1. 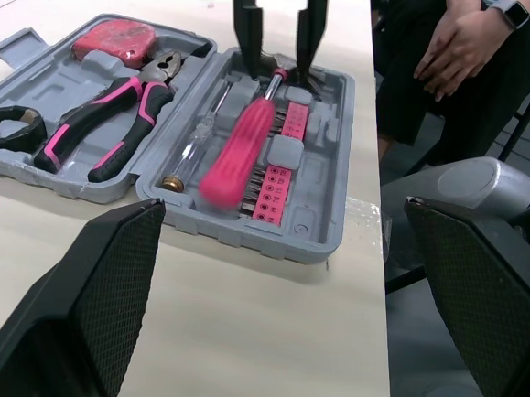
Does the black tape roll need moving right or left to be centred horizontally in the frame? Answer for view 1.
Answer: right
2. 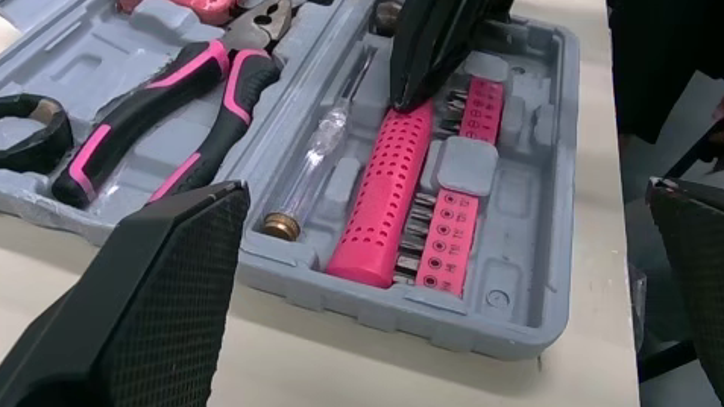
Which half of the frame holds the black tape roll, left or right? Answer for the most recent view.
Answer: left
